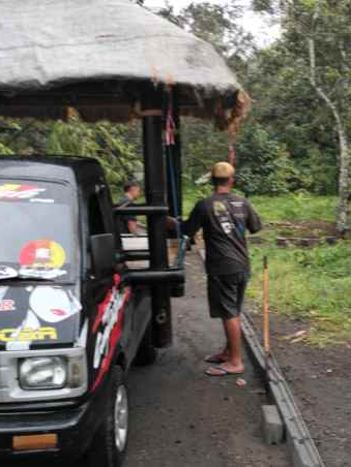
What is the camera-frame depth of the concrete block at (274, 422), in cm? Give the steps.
Edges: (270, 404), (275, 444)
Physical size across the view ≈ 30.3 cm
Size in pixels = √((275 - 270)² + (444 - 404)²) = 40 px
Focal length ≈ 620 px
Distance = focal length × physical size / size in pixels = 620 × 30.3 / 40 = 469.6 cm
